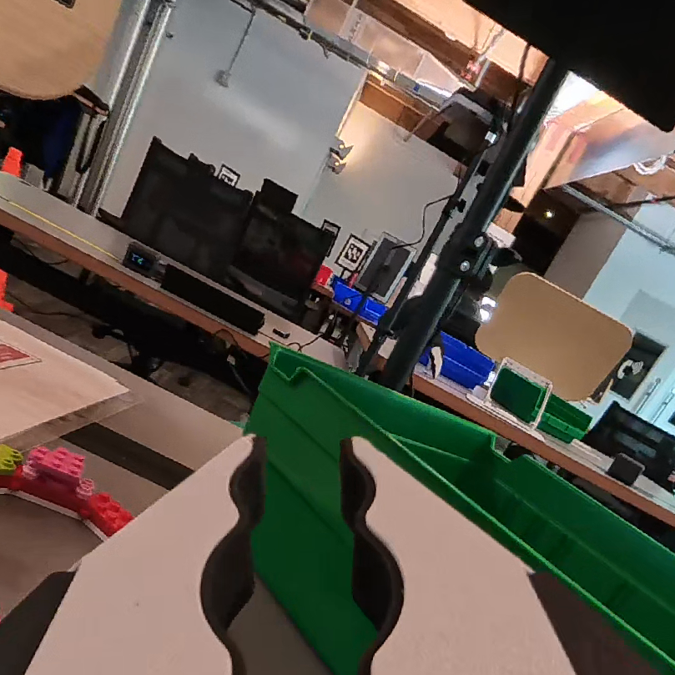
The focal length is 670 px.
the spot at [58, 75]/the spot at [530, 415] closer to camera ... the spot at [58, 75]
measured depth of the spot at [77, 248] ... 161.1 cm
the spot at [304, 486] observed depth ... 30.9 cm
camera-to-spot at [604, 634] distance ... 8.0 cm
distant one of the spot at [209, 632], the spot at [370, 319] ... the spot at [370, 319]
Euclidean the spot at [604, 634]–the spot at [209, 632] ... 5.0 cm
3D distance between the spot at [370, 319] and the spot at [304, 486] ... 368.2 cm
